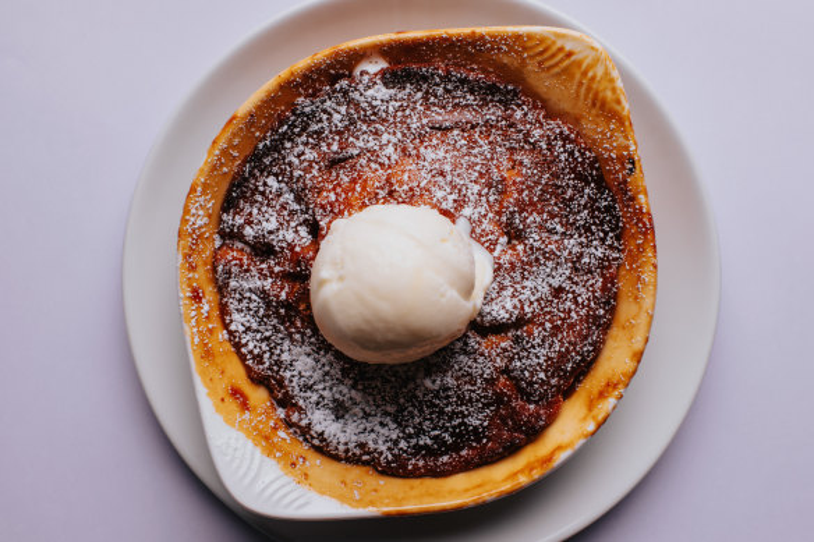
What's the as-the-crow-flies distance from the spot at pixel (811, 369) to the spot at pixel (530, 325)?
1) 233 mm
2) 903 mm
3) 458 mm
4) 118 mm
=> 4)
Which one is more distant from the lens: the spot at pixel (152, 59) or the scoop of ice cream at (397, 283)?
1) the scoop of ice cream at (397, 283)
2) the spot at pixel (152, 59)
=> 2)
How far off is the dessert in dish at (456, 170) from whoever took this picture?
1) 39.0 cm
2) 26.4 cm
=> 2)
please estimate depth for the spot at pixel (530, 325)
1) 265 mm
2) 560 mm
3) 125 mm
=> 1)
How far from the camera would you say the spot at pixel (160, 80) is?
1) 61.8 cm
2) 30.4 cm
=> 2)
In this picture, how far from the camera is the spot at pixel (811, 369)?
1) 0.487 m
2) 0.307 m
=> 2)
